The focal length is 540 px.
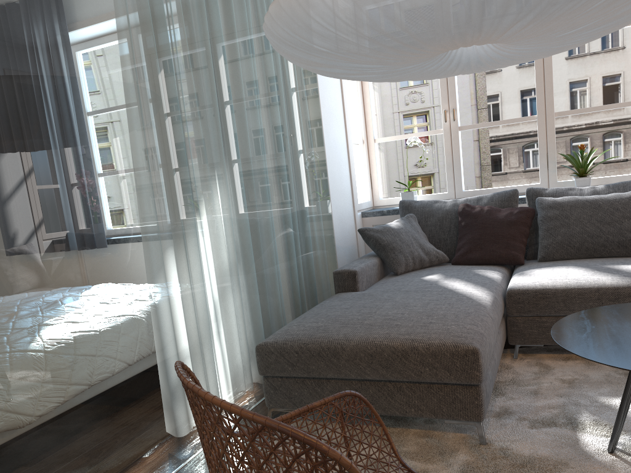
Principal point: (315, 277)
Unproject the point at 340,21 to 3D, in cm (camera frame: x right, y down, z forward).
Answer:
(7, -75, 160)

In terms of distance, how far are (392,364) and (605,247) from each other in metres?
1.85

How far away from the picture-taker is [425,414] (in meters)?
2.15

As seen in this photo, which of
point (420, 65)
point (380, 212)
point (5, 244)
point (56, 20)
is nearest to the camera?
point (5, 244)

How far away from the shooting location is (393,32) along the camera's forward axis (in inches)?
63.5

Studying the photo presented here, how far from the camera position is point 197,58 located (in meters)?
2.41

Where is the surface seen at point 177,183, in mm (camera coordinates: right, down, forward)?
(-570, -390, 2256)

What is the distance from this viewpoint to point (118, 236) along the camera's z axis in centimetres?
194

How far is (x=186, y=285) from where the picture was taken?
89.9 inches

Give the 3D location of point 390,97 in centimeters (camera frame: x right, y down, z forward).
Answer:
(843, -2017, 6088)

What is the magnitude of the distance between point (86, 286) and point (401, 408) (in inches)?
50.0

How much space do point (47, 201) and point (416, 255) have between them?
2.38 m

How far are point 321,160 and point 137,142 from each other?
1.80 metres

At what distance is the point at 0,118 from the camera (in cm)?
154

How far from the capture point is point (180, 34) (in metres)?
2.31

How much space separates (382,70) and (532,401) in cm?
155

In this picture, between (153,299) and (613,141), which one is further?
(613,141)

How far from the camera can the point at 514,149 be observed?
56.0 metres

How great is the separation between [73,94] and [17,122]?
0.25 m

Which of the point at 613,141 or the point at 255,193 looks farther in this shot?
the point at 613,141

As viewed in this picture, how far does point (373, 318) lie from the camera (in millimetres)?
2467

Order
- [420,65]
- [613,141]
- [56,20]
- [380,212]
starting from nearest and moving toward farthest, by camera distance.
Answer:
[56,20] < [420,65] < [380,212] < [613,141]

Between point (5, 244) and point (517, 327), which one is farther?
point (517, 327)
